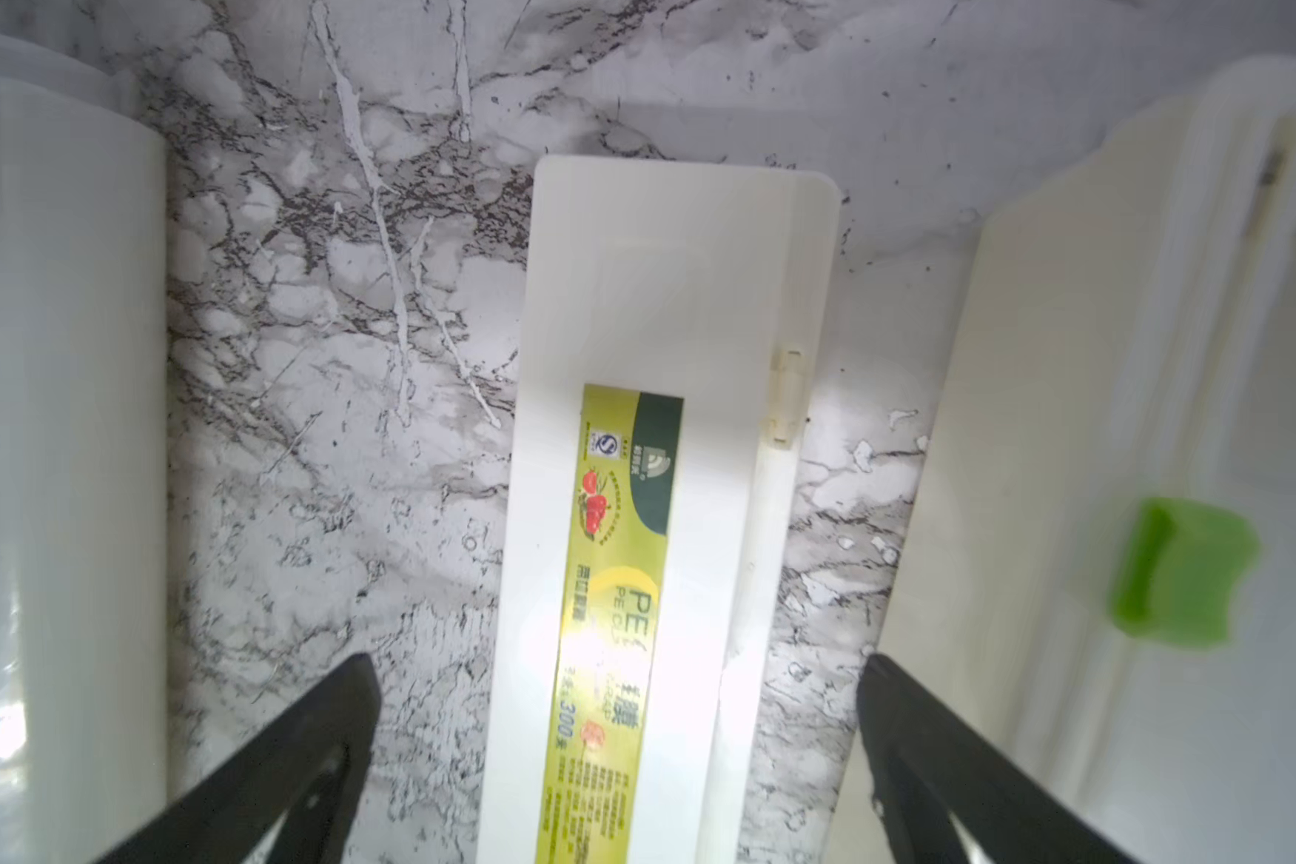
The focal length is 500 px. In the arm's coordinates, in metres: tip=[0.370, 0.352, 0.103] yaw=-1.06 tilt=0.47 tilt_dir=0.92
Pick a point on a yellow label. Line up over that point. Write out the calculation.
Yellow label: at (621, 491)
Going straight down, the gripper lands at: (658, 597)
Gap right in the image ≈ -0.010 m
Gap up in the image ≈ 0.027 m
Image right, in the arm's axes = (cos(yaw), sin(yaw)) = (cos(-1.06), sin(-1.06)) = (0.489, -0.872)
Image up, in the arm's axes = (-sin(yaw), cos(yaw)) = (0.872, 0.489)
Move = gap right · image right + gap up · image up = -0.010 · (0.489, -0.872) + 0.027 · (0.872, 0.489) = (0.019, 0.022) m
Goal = tip + move = (0.370, 0.352) + (0.019, 0.022) = (0.389, 0.374) m
Length of the move = √(0.019² + 0.022²) = 0.029 m
Lined up before moving (within 0.02 m)? 0.029 ≥ 0.02, so no
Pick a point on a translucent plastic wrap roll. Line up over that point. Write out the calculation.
Translucent plastic wrap roll: at (44, 168)
Going straight down, the gripper lands at: (658, 597)
Gap right in the image ≈ -0.205 m
Gap up in the image ≈ 0.122 m
Image right, in the arm's axes = (cos(yaw), sin(yaw)) = (cos(-1.06), sin(-1.06)) = (0.489, -0.872)
Image up, in the arm's axes = (-sin(yaw), cos(yaw)) = (0.872, 0.489)
Move = gap right · image right + gap up · image up = -0.205 · (0.489, -0.872) + 0.122 · (0.872, 0.489) = (0.006, 0.238) m
Goal = tip + move = (0.370, 0.352) + (0.006, 0.238) = (0.376, 0.590) m
Length of the move = √(0.006² + 0.238²) = 0.238 m
Lined up before moving (within 0.02 m)? 0.238 ≥ 0.02, so no
